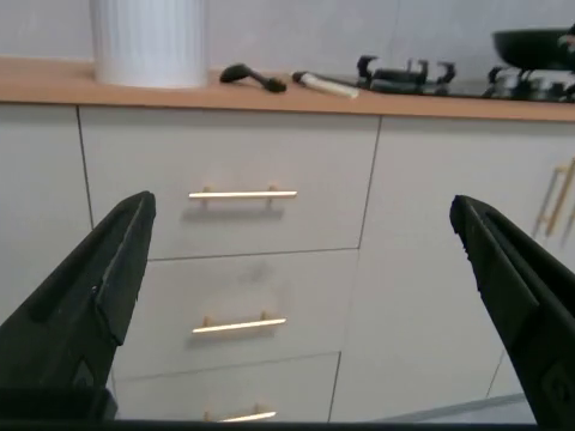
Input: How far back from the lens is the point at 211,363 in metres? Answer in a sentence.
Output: Its depth is about 0.714 m.
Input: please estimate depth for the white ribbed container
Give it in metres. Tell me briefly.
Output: 0.500 m from the camera.
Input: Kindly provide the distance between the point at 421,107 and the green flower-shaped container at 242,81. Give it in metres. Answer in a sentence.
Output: This photo doesn't show any green flower-shaped container.
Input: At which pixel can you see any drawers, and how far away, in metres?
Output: 243,190, 0.578 m
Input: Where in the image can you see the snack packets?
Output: I don't see the snack packets anywhere in the frame.
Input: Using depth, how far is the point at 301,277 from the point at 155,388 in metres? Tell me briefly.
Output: Just about 0.336 m.
